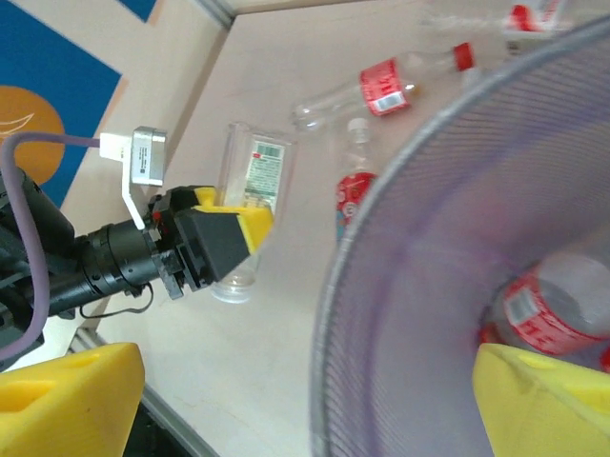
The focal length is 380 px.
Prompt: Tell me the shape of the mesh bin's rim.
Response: Round and curved.

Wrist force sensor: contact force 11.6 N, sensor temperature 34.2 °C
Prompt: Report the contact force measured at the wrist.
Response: The contact force at the wrist is 11.6 N.

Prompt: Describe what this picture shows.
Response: A robot arm with a black and yellow gripper reaches toward a clear plastic container on a pale table, with red-labelled plastic bottles lying nearby and inside a mesh bin.

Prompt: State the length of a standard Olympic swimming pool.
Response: A standard Olympic swimming pool is 50 metres long.

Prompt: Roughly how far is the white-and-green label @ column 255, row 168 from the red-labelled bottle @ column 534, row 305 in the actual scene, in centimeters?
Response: about 22.9 centimeters

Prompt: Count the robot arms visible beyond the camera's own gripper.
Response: One robot arm.

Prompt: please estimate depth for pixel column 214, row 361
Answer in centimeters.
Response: about 54.3 centimeters

